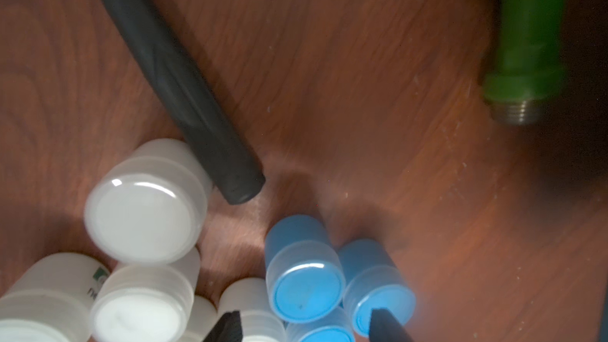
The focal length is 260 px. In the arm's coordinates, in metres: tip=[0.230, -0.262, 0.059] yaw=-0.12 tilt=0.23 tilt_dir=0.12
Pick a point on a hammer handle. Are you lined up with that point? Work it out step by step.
Hammer handle: pixel (177, 66)
Where the gripper would land: (300, 289)
Offset right in the image ≈ -0.038 m
Offset up in the image ≈ 0.080 m
Image right, in the arm's axes = (cos(yaw), sin(yaw)) = (cos(-0.12), sin(-0.12)) = (0.993, -0.120)
Image up, in the arm's axes = (-sin(yaw), cos(yaw)) = (0.120, 0.993)
Move = offset right × image right + offset up × image up = -0.038 × (0.993, -0.120) + 0.080 × (0.120, 0.993) = (-0.028, 0.084) m
Target = tip + move = (0.230, -0.262) + (-0.028, 0.084) = (0.202, -0.178) m
Distance to move = √((-0.028)² + 0.084²) = 0.089 m
Lined up (within 0.02 m)? 0.089 ≥ 0.02, so no
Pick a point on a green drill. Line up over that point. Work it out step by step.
Green drill: pixel (523, 15)
Where the gripper would land: (300, 289)
Offset right in the image ≈ 0.089 m
Offset up in the image ≈ 0.096 m
Image right, in the arm's axes = (cos(yaw), sin(yaw)) = (cos(-0.12), sin(-0.12)) = (0.993, -0.120)
Image up, in the arm's axes = (-sin(yaw), cos(yaw)) = (0.120, 0.993)
Move = offset right × image right + offset up × image up = 0.089 × (0.993, -0.120) + 0.096 × (0.120, 0.993) = (0.100, 0.085) m
Target = tip + move = (0.230, -0.262) + (0.100, 0.085) = (0.330, -0.177) m
Distance to move = √(0.100² + 0.085²) = 0.131 m
Lined up to begin with (within 0.02 m)? 0.131 ≥ 0.02, so no
